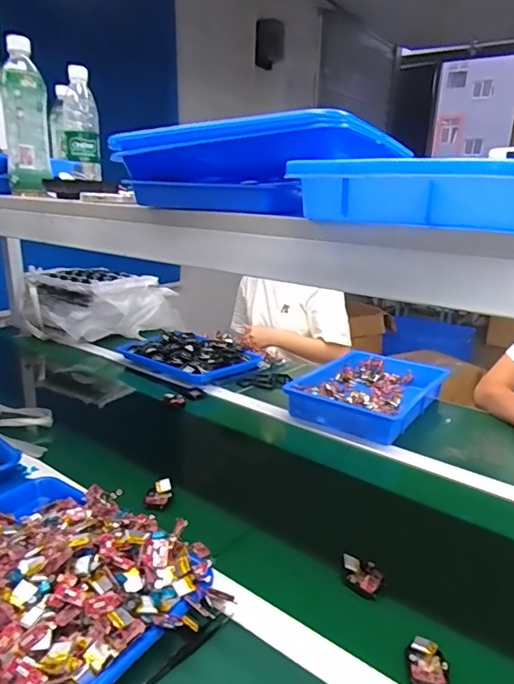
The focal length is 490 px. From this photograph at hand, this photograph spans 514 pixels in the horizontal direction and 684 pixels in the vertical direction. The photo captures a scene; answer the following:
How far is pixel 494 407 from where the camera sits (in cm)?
101.5

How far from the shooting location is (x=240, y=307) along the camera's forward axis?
5.265ft

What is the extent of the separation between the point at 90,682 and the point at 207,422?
1.553 meters

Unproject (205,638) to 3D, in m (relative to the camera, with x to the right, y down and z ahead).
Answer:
(-0.052, 0.298, 0.486)

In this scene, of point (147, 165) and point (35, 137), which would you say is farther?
point (35, 137)

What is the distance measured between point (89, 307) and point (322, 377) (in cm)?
66.2

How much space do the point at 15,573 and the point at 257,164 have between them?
1.739 feet

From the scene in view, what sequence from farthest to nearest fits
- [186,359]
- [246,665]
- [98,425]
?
1. [98,425]
2. [186,359]
3. [246,665]

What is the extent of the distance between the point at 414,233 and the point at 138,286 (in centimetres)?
112.7

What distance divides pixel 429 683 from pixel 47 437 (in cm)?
71.4

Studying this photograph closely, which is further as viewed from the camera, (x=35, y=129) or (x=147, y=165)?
(x=35, y=129)

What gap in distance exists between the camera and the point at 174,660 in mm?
462

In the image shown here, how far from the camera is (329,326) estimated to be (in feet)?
4.554

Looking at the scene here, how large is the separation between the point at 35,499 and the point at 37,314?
0.784m

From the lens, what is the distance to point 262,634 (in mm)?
515

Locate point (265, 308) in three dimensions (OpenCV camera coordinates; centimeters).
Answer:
(2.6, -10.4, 153.5)

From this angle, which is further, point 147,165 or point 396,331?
point 396,331

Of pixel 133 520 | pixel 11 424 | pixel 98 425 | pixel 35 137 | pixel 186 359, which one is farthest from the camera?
pixel 98 425

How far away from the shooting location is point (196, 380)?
1.105m

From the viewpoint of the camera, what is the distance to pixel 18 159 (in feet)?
2.323

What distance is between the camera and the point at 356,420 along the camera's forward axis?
0.909 m

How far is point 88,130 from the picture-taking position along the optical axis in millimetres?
883

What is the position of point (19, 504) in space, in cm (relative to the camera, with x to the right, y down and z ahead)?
(-32.5, 22.2, 66.7)
